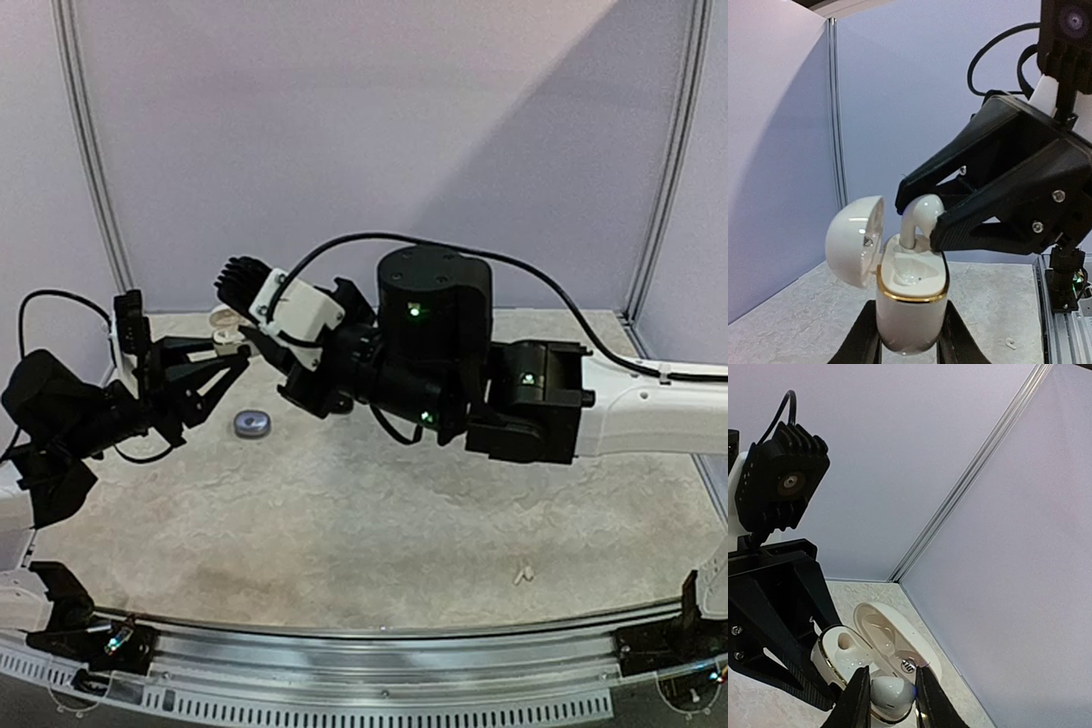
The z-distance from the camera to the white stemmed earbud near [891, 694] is 9cm.
